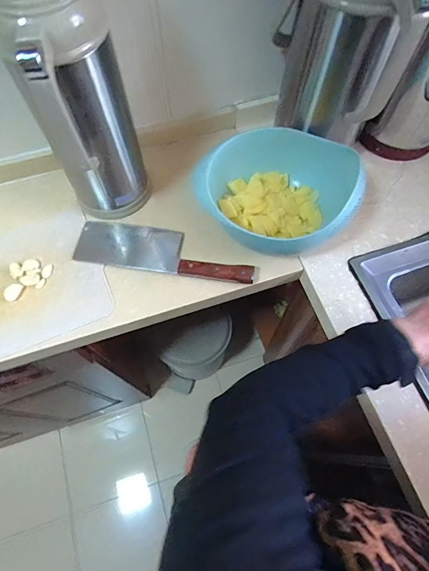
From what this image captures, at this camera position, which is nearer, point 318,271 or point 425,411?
point 425,411

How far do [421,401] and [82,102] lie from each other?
0.604 meters

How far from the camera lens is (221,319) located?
1099 mm

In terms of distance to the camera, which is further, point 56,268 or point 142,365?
point 142,365

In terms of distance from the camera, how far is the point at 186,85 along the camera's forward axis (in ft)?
2.063

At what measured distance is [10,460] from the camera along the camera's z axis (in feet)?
4.233

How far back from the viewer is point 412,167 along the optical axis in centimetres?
66.7

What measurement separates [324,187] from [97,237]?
392mm

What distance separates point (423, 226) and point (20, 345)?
2.288ft

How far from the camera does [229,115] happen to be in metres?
0.691

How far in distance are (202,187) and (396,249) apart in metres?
0.343

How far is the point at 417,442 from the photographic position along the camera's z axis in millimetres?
465

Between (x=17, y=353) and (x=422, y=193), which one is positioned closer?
(x=17, y=353)

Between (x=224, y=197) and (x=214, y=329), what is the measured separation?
22.88 inches

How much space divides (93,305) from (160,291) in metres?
0.107

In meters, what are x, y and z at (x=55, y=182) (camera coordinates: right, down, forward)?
(-0.296, -0.191, 0.651)

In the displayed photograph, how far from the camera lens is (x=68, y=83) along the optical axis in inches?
16.28

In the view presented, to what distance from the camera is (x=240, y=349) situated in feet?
4.368

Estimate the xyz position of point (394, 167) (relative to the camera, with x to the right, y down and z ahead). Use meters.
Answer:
(0.344, -0.224, 0.666)

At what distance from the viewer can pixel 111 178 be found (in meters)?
0.568

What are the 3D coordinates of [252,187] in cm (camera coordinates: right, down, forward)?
(6.4, -16.4, 58.6)

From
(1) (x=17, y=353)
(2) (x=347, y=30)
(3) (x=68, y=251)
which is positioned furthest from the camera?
(3) (x=68, y=251)

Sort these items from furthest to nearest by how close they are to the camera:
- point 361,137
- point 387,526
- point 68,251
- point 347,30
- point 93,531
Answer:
point 93,531
point 361,137
point 68,251
point 347,30
point 387,526
